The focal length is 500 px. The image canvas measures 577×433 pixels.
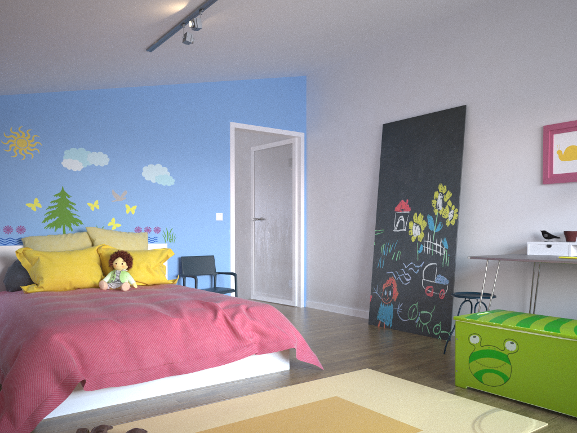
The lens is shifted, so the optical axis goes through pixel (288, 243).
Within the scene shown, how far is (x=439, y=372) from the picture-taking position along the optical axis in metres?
3.26

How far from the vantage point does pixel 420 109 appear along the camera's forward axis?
4.71 m

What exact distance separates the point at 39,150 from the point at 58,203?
0.48 m

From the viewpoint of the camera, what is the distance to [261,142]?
692cm

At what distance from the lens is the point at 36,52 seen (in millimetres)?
3224

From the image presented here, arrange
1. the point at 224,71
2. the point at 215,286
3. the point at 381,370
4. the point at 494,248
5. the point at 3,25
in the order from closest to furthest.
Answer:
the point at 3,25 → the point at 381,370 → the point at 494,248 → the point at 224,71 → the point at 215,286

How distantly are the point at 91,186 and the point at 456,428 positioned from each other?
3.74 m

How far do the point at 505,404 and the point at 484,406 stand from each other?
135mm

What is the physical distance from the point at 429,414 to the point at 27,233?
11.8 ft

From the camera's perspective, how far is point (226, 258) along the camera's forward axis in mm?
5478

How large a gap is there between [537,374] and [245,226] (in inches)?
203

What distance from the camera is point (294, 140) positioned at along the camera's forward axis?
20.0 ft

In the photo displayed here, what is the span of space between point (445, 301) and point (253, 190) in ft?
10.9

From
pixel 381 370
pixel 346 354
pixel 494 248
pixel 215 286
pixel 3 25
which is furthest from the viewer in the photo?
pixel 215 286

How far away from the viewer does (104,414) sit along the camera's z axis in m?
2.52

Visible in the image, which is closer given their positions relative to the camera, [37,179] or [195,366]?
[195,366]

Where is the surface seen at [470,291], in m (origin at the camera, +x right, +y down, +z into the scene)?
(1.57, 0.41, 4.31)

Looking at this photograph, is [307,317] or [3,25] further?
[307,317]

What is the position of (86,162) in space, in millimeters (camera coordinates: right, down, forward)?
(-1858, -753, 4589)

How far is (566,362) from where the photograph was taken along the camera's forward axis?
96.9 inches

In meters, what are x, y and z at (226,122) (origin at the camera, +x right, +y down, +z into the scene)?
(-0.68, -1.32, 5.45)

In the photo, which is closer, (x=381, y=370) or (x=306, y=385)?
(x=306, y=385)

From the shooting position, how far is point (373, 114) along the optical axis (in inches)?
205
